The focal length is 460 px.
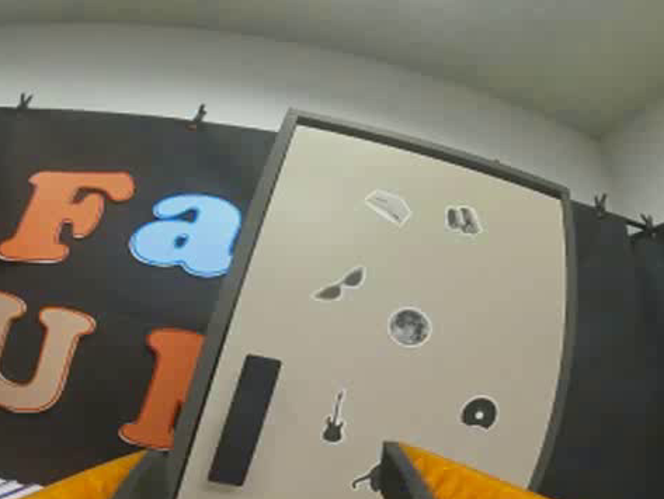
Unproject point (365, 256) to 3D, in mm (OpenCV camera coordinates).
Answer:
(34, 8, 463)

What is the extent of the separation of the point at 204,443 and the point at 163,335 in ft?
1.62

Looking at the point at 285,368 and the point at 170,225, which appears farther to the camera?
the point at 170,225

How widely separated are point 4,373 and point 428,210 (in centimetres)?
85.3

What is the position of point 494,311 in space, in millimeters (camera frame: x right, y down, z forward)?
(175, 71, 466)

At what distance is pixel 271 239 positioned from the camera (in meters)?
0.45

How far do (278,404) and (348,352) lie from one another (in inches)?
3.41

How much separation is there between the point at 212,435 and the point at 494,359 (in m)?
0.29

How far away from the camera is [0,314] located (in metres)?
0.76

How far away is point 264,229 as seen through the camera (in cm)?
45.4

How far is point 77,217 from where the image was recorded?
0.90 meters

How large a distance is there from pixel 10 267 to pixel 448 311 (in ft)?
2.90

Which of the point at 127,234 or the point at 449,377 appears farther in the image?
the point at 127,234

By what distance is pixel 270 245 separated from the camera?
0.45 metres

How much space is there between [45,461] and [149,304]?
0.43 metres

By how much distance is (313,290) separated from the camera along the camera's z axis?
44.0 cm

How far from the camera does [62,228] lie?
2.891ft

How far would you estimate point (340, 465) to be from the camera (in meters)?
0.38

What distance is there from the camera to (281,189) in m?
0.47

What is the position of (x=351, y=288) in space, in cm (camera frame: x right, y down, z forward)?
(2.0, 4.4, 44.8)

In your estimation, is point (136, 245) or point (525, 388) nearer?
point (525, 388)
